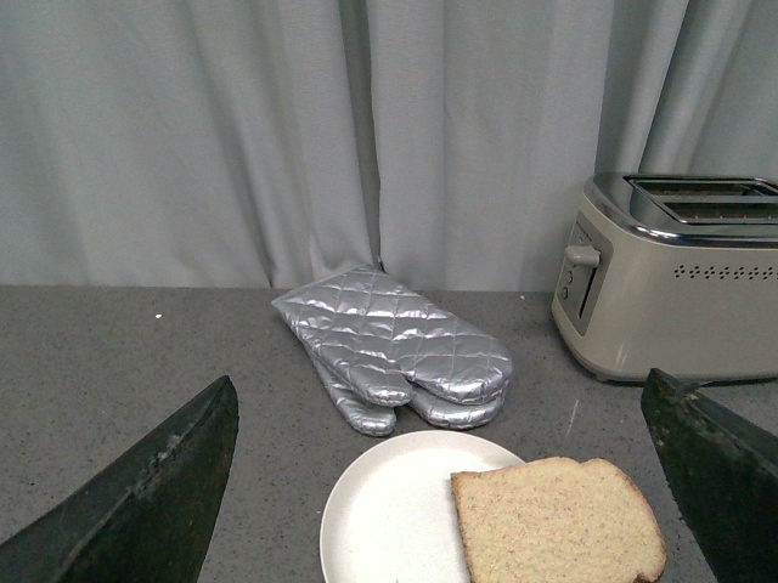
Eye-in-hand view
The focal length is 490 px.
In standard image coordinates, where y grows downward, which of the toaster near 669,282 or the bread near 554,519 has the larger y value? the bread
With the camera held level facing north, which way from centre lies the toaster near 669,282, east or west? east
